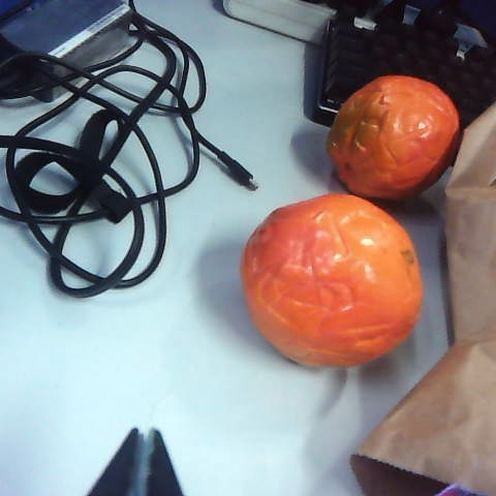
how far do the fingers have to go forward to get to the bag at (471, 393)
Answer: roughly 2.2 inches
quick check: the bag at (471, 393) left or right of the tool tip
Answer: right
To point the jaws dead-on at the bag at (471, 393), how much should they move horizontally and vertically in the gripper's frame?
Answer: 4.2 inches to the right; 1.8 inches down
